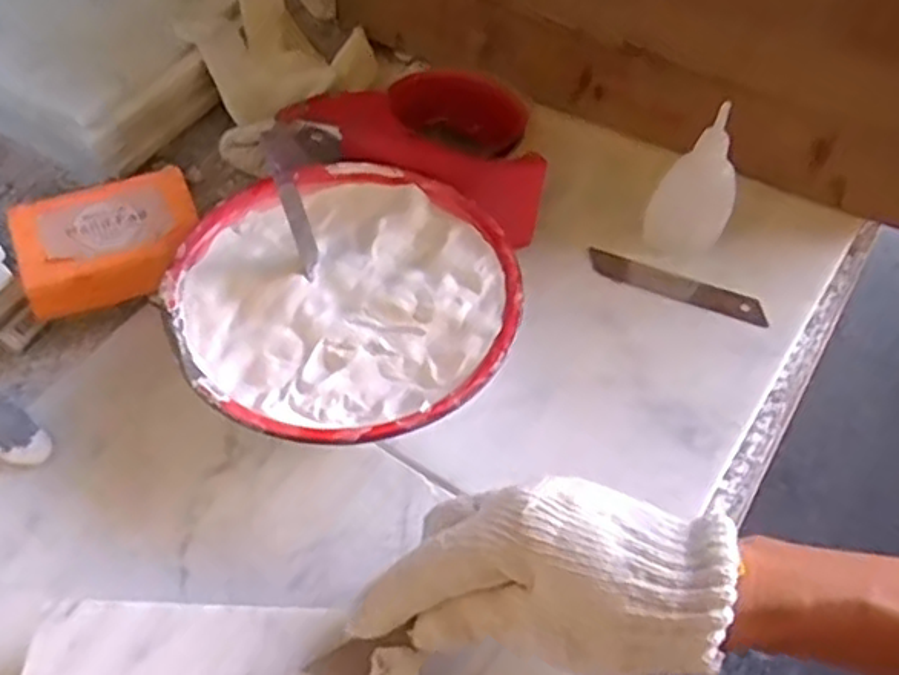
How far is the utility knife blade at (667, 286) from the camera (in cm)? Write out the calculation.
Opposite edges: (590, 259), (765, 315)
True span ≈ 10.3 cm
Apparent span = √((765 − 590)² + (315 − 259)²) = 184 px
Focal length ≈ 880 px
Distance = focal length × true span ÷ apparent span = 880 × 10.3 ÷ 184 = 49.3 cm
